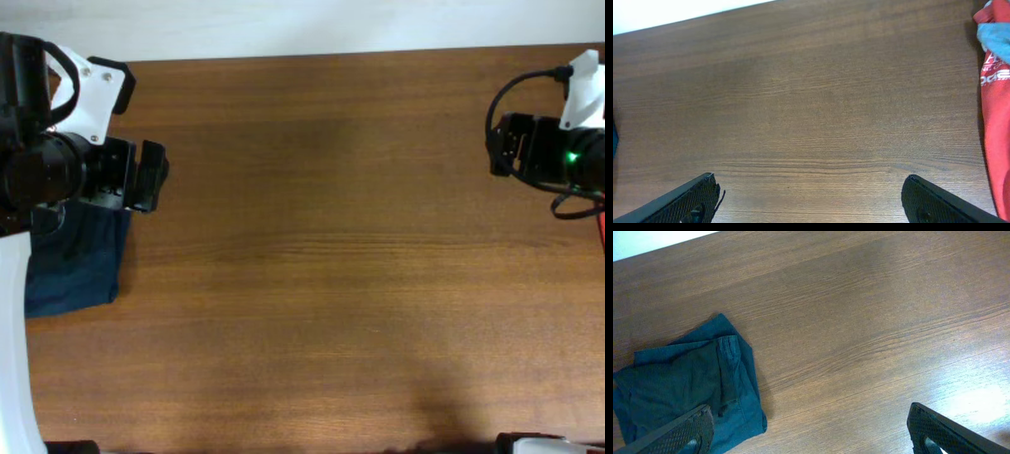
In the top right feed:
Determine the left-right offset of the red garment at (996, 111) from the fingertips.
312 millimetres to the right
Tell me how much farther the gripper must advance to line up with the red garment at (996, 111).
roughly 235 millimetres
